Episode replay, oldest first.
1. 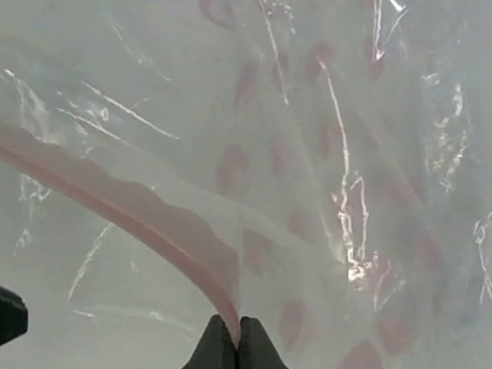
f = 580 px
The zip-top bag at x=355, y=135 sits 39.3 cm from the camera.
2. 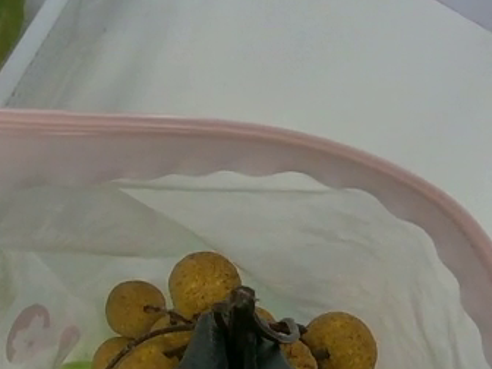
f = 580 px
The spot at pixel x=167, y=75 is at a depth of 53.4 cm.
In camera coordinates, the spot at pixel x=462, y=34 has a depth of 60.3 cm.
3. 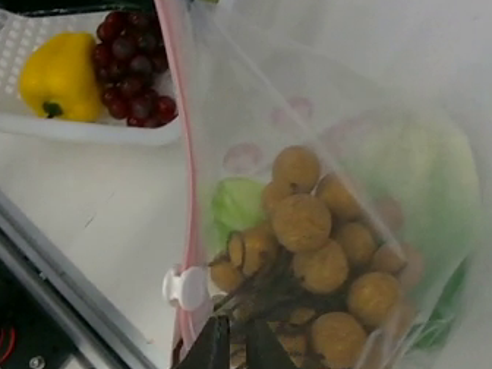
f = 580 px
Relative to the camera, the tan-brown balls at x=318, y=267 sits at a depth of 24.3 cm.
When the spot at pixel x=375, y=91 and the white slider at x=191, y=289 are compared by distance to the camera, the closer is the white slider at x=191, y=289.
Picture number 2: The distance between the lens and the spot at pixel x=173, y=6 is 58.5 cm.
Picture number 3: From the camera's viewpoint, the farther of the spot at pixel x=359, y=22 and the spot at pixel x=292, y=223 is the spot at pixel x=359, y=22.
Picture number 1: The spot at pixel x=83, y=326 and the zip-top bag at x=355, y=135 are 22.6 cm apart.
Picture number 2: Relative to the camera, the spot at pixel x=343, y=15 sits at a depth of 60.2 cm.
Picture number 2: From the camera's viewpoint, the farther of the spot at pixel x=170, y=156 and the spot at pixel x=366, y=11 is the spot at pixel x=366, y=11.
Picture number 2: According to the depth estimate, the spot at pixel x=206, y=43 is 56.2 cm from the camera.
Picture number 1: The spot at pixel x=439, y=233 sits 38.2 cm from the camera.
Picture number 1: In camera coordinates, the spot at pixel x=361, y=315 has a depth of 37.3 cm.
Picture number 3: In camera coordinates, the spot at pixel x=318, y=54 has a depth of 54.0 cm.
